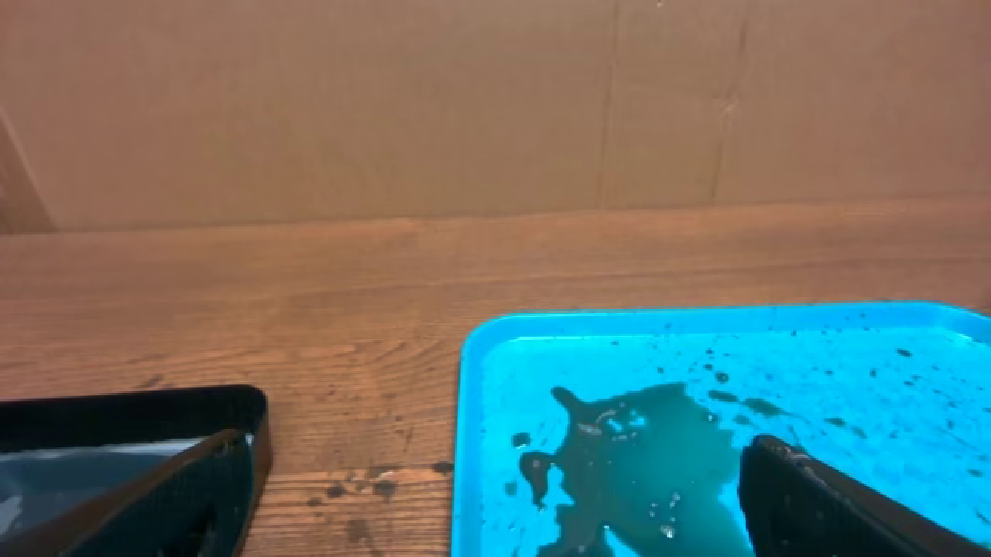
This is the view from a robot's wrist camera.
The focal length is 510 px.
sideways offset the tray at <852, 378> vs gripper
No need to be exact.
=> right: 10 in
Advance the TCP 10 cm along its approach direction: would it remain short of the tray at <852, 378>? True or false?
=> true
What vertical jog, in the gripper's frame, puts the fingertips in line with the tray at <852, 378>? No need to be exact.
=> down: 6 in
